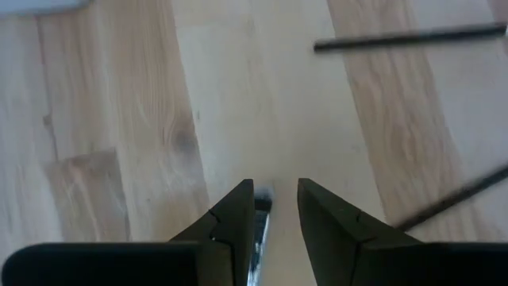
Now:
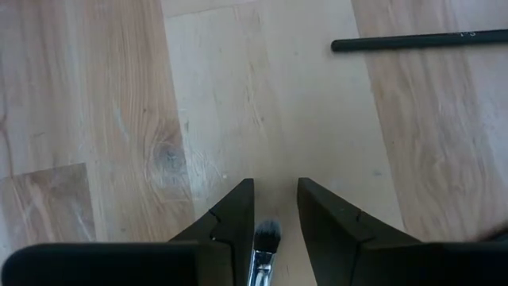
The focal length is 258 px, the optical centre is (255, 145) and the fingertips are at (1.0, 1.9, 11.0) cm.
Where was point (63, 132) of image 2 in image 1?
[97, 123]
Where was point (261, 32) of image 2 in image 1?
[256, 37]
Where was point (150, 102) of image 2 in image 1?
[167, 95]
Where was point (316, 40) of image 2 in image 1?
[300, 39]
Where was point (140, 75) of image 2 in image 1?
[158, 74]
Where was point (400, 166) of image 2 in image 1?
[374, 143]
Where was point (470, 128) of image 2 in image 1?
[430, 110]
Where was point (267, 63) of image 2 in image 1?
[262, 63]
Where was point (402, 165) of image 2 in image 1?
[376, 142]
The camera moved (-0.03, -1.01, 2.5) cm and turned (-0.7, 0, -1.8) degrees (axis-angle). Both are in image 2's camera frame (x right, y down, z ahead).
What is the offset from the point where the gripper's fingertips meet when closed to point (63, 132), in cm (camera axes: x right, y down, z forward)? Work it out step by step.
Same point in image 1: (97, 123)
Lens distortion: small
With the camera's turn undone = (97, 123) rotated by (0.7, 0, 1.8) degrees = (98, 115)
Shift in x = 98 - 63 = 35 px
Pixels from centre = 98 - 255 = -157 px
Depth = (focal length * move right - pixels from centre * move ahead) / shift = (258 * (-0.03) - (-157) * 2.5) / 35 = (-7.74 - (-392.5)) / 35 = 384.76 / 35 = 11.0 cm
Right of the camera = (x - centre x) * depth / focal length = (63 - 255) * 11.0 / 258 = -8.2 cm
Down from the camera = (y - centre y) * depth / focal length = (132 - 145) * 11.0 / 258 = -0.6 cm
From the fingertips = (right, down, depth) - fingertips = (-8.2, -0.6, 11.0) - (1.0, 1.9, 11.0) = (-9.2, -2.5, 0.0) cm
Between the fingers? no
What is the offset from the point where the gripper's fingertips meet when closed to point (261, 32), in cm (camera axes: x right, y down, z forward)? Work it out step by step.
Same point in image 1: (256, 37)
Lens distortion: small
With the camera's turn undone = (256, 37) rotated by (0.7, 0, 1.8) degrees = (259, 33)
Shift in x = 259 - 261 = -2 px, too small to triangulate
Depth: about 11.7 cm
Right of the camera = (x - centre x) * depth / focal length = (261 - 255) * 11.7 / 258 = 0.3 cm
Down from the camera = (y - centre y) * depth / focal length = (32 - 145) * 11.7 / 258 = -5.1 cm
From the fingertips = (right, down, depth) - fingertips = (0.3, -5.1, 11.7) - (1.0, 1.9, 11.0) = (-0.7, -7.0, 0.7) cm
Between the fingers? no
